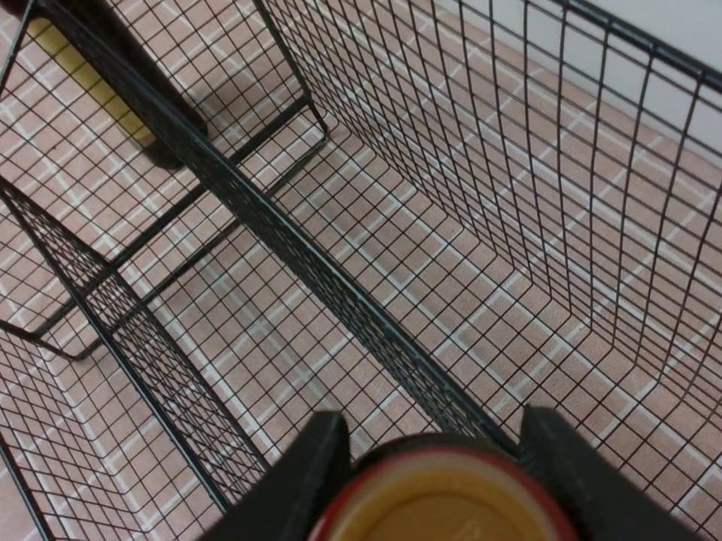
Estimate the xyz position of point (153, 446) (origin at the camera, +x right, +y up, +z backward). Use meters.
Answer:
(-0.130, -0.111, -0.441)

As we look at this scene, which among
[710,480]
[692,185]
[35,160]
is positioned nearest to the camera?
[710,480]

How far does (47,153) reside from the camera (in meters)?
0.55

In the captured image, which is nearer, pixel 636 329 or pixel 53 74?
pixel 636 329

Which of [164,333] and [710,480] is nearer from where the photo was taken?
[710,480]

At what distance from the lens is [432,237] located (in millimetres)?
445

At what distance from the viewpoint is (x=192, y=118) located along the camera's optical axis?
53.7 cm

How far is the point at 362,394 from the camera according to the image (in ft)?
1.34

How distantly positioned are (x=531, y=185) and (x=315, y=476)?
379 millimetres

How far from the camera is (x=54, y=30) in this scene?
1.354ft

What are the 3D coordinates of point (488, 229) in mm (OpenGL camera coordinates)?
(81, 26, -431)

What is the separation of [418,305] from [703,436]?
17.5cm

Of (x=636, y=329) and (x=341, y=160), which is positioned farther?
(x=341, y=160)

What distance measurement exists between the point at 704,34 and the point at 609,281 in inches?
5.56

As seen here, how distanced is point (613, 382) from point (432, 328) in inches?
4.30

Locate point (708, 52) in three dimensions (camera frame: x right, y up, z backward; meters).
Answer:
(0.180, 0.114, -0.346)

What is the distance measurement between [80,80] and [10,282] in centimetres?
17.7

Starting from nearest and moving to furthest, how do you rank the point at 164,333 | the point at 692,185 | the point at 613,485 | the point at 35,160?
the point at 613,485 → the point at 692,185 → the point at 164,333 → the point at 35,160

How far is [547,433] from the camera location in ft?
0.33

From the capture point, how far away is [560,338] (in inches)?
15.29

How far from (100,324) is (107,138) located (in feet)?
1.05

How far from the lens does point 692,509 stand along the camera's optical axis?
331mm

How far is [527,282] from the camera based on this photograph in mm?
411
